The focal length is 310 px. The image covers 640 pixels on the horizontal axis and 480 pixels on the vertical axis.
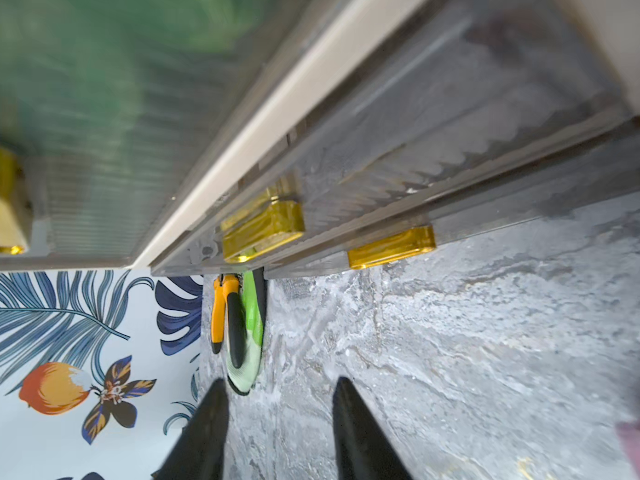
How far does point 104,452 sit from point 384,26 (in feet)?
2.162

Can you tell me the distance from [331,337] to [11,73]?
10.27 inches

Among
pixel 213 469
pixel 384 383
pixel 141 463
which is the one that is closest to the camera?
pixel 213 469

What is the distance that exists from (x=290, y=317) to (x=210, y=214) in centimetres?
22.8

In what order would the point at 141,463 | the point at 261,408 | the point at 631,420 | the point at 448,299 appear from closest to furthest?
the point at 631,420 < the point at 448,299 < the point at 261,408 < the point at 141,463

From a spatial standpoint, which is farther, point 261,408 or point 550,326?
point 261,408

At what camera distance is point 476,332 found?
18.9 cm

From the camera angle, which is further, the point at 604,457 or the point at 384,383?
the point at 384,383

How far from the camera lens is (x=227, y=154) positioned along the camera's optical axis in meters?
0.069

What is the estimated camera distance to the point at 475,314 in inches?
7.48

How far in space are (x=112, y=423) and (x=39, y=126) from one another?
0.597 m

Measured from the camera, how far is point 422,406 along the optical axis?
8.40 inches

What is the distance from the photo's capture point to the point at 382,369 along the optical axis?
237 mm

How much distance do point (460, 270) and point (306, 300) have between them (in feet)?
0.489

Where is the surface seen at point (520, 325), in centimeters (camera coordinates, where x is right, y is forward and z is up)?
(10.0, 17.4, -4.0)

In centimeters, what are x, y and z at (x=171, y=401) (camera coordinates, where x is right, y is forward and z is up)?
(-27.0, 54.6, -27.1)

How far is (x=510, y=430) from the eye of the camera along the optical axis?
0.583 feet

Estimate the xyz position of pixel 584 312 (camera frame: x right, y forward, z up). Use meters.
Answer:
(0.116, 0.156, -0.029)

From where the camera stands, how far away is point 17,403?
403 mm

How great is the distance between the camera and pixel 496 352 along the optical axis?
182 mm

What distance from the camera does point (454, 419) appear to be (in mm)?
198

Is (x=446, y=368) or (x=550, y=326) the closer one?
(x=550, y=326)

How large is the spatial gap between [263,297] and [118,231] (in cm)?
24.2
